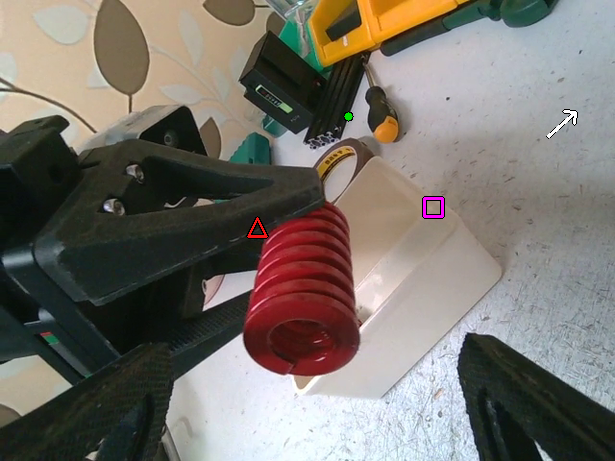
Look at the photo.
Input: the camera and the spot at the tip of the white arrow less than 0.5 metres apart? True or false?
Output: True.
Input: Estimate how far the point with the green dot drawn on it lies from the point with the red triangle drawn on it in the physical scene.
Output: Approximately 0.413 metres.
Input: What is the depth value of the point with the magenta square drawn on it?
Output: Approximately 0.213 metres.
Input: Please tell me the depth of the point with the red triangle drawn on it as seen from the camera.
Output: Approximately 0.116 metres.
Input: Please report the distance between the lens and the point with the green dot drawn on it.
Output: Approximately 0.494 metres.
